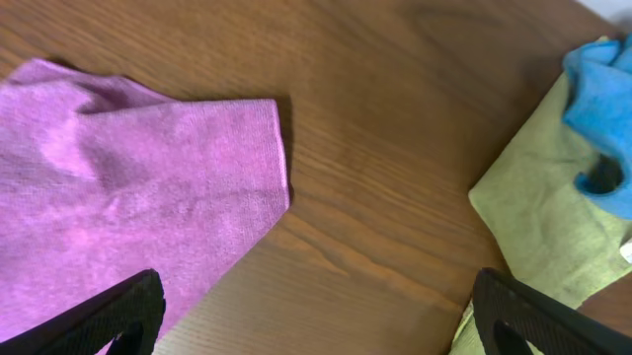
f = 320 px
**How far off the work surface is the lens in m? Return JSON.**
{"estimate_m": 0.277}

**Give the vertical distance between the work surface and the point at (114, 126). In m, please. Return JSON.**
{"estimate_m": 0.023}

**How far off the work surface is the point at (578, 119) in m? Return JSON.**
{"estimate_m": 0.028}

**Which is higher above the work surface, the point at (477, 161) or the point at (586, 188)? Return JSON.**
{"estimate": "point at (586, 188)"}

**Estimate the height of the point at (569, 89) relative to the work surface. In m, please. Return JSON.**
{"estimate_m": 0.018}

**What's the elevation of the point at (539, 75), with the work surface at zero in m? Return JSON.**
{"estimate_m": 0.000}

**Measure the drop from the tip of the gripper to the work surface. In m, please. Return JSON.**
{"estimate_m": 0.185}

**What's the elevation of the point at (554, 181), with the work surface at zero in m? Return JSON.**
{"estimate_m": 0.021}

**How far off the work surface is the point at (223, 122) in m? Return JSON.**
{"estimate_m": 0.027}

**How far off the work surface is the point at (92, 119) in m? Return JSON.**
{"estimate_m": 0.025}

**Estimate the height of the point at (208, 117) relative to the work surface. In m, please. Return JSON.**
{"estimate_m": 0.027}

